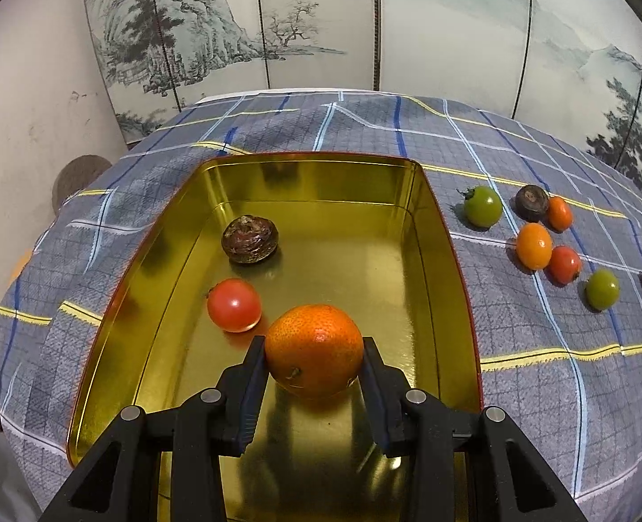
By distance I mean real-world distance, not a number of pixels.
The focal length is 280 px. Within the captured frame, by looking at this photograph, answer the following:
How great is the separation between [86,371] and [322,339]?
115 mm

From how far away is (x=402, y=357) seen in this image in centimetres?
14.6

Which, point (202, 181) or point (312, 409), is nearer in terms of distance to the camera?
point (312, 409)

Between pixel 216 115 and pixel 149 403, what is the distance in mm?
477

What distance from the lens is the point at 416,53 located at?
631 millimetres

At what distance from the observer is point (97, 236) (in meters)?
0.210

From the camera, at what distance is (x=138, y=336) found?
135mm

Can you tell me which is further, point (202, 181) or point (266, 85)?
point (266, 85)

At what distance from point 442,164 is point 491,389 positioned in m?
0.249

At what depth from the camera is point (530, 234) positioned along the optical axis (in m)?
0.170

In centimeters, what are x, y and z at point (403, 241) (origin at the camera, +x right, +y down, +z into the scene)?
(6.3, -1.5, 20.4)

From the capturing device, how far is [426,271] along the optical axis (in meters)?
0.174

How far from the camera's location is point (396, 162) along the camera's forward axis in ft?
0.646

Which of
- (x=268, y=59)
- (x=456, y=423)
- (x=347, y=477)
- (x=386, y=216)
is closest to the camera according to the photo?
(x=456, y=423)

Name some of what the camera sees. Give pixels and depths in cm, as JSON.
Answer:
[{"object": "orange", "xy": [314, 350], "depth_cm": 9.5}, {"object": "brown fruit", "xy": [249, 240], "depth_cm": 17.9}, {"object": "red tomato", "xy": [234, 305], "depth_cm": 14.2}, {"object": "gold tin", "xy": [449, 257], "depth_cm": 13.4}]

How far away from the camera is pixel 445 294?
13.8 centimetres

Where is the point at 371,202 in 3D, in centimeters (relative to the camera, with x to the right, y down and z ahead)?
(4.3, -5.0, 23.1)

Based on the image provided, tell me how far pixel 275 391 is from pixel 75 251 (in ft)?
0.807
